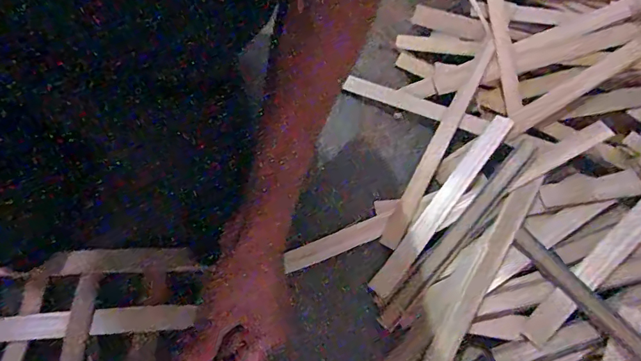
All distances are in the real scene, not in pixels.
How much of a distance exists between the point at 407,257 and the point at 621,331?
0.180m

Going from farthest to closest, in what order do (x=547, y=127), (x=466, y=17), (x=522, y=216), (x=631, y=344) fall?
(x=466, y=17)
(x=547, y=127)
(x=522, y=216)
(x=631, y=344)

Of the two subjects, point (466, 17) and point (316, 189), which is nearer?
point (316, 189)

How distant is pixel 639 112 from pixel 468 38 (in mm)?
195

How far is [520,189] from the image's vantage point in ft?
1.471

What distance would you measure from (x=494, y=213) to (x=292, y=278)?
20.6 cm

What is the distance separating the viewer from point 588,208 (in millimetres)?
430

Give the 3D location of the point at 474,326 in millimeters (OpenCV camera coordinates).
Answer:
(136, 129, 401)

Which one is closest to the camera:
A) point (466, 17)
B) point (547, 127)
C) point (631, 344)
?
point (631, 344)

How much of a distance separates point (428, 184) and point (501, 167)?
77 millimetres

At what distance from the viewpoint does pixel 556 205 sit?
436 millimetres

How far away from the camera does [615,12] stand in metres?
0.527

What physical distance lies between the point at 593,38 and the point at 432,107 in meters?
0.211

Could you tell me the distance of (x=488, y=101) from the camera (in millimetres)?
497

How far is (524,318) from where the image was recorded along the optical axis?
0.391 m

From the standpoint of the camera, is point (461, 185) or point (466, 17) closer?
point (461, 185)

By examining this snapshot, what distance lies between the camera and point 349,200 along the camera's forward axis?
0.458 metres

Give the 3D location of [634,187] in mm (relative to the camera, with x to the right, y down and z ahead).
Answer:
(297, 7, 428)

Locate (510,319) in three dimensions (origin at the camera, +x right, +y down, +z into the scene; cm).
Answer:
(16.5, 12.1, 39.4)

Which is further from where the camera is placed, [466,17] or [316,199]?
[466,17]

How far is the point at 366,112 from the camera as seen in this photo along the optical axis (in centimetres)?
48.6

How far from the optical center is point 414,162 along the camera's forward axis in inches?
18.60
